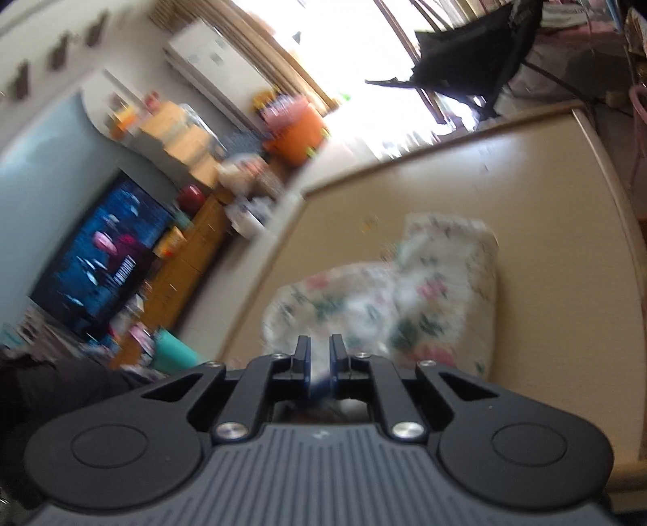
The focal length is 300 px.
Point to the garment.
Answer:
(404, 295)

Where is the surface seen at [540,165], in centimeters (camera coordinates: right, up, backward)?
(23.1, 11.1, -23.9)

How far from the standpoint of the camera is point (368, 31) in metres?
2.397

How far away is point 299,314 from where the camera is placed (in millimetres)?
316

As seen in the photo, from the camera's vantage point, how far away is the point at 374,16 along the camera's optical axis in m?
2.229

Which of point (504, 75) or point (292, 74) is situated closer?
point (504, 75)

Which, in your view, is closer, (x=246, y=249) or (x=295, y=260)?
(x=295, y=260)

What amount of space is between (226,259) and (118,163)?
1.303 m

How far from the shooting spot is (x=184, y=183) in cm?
231.2

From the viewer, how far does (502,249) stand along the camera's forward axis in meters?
0.225

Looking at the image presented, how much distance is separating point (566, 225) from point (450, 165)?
0.182 meters

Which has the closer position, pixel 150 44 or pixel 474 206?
pixel 474 206

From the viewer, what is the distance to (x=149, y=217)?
218.0 centimetres

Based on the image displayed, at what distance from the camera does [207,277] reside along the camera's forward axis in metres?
2.270

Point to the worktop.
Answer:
(546, 243)

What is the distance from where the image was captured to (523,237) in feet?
0.707

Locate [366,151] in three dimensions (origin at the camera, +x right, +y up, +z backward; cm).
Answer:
(28.7, 72.5, -172.5)

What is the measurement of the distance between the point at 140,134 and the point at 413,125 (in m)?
2.000

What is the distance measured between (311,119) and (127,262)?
6.145 feet
